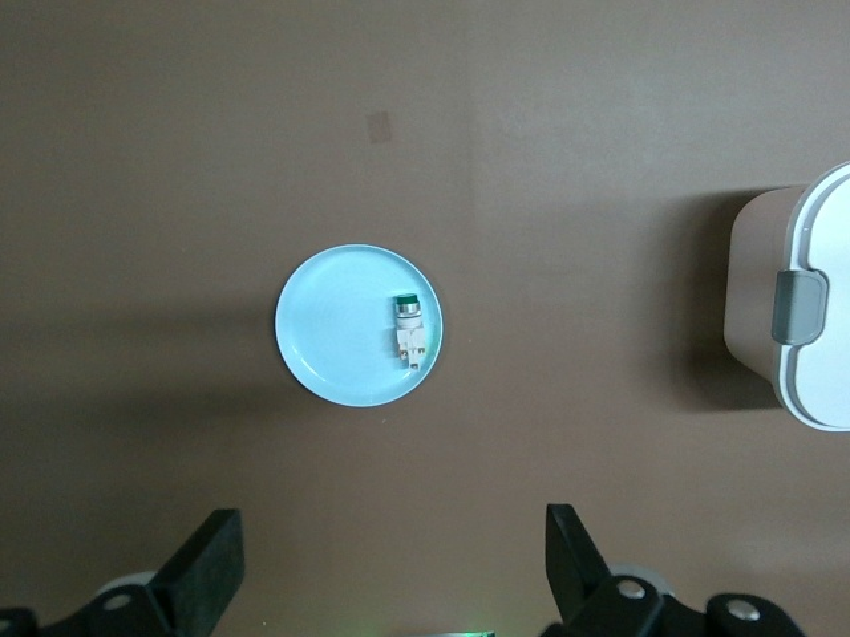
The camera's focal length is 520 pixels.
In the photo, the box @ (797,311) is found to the right of the gripper.
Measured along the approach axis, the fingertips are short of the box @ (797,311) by 27.7 centimetres.
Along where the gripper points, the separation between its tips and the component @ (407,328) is 39.4 centimetres.
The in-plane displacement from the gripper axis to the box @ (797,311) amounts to 32.4 centimetres right and 4.9 centimetres up.
